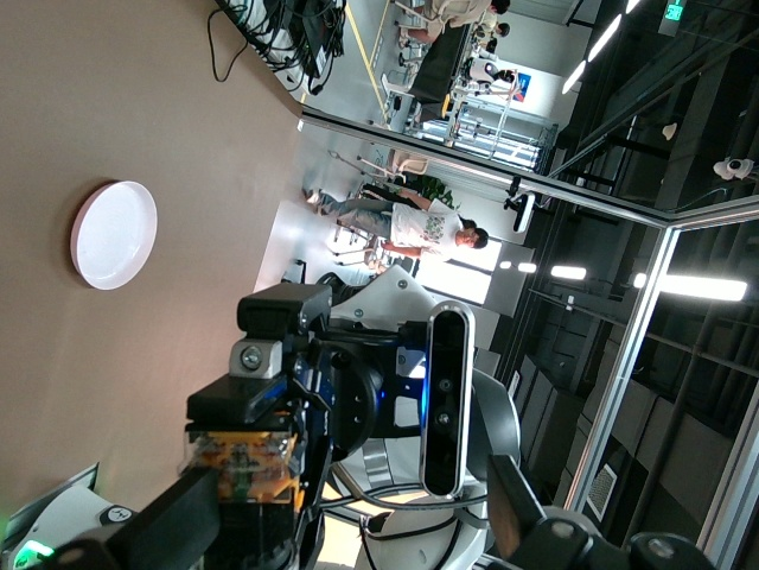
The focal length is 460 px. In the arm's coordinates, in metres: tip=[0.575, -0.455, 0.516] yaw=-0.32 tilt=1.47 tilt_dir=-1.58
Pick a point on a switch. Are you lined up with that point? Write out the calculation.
Switch: pixel (243, 467)
Going straight down, the gripper lands at: (315, 451)
Error right in the picture ≈ -0.006 m
Error up in the picture ≈ 0.033 m, ignoring height (the point only appears below the landing spot because of the viewpoint)
Picture right, in the arm's axes = (cos(yaw), sin(yaw)) = (cos(-0.32), sin(-0.32)) = (0.949, -0.315)
Picture up, in the arm's axes = (-sin(yaw), cos(yaw)) = (0.315, 0.949)
Move = error right × picture right + error up × picture up = -0.006 × (0.949, -0.315) + 0.033 × (0.315, 0.949) = (0.005, 0.033) m
New position = tip + move = (0.575, -0.455) + (0.005, 0.033) = (0.580, -0.422) m
Length of the move = √(0.005² + 0.033²) = 0.033 m
Lined up (within 0.02 m)? 0.033 ≥ 0.02, so no
